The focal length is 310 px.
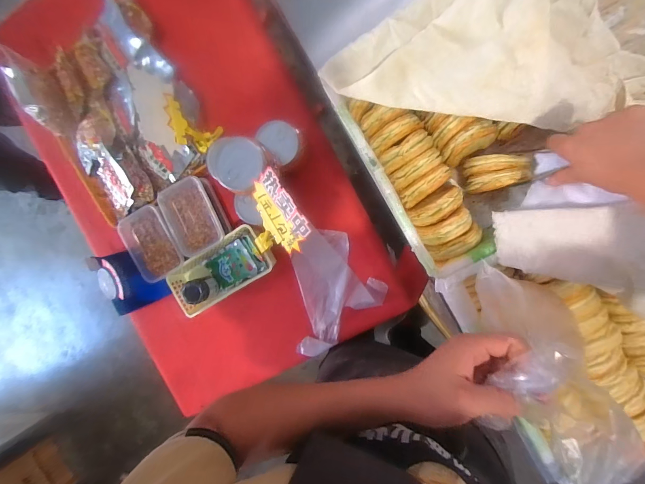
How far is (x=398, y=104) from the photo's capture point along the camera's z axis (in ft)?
1.676

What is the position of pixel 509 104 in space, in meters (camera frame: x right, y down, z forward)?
(0.289, -0.212, 0.482)

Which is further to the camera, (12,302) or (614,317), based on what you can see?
(12,302)

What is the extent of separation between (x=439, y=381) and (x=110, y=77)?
98.1 centimetres

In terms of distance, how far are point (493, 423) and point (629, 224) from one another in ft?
0.985

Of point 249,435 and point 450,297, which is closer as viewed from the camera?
point 249,435

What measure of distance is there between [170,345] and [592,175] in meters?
0.947

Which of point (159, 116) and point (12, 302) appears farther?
point (12, 302)

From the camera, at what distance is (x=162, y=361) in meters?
0.845

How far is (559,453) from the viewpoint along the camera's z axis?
0.426m

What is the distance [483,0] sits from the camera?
465mm

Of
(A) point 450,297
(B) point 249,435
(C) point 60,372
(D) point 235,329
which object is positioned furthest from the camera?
(C) point 60,372

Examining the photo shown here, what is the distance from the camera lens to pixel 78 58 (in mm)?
762

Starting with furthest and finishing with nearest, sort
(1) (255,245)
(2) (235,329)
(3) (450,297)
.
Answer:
(2) (235,329)
(1) (255,245)
(3) (450,297)

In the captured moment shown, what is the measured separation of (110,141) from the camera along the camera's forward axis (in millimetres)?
763

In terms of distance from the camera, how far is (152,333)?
2.759ft

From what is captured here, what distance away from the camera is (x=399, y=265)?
803mm

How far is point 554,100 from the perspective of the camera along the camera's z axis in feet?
1.548

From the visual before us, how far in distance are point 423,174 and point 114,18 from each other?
775mm

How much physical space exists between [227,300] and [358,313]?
35.5cm

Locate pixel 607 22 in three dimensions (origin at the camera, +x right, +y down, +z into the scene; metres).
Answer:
(0.506, -0.389, 0.552)

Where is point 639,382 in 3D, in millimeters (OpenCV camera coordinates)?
(540, 239, 531)

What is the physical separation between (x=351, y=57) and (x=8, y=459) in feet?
8.875
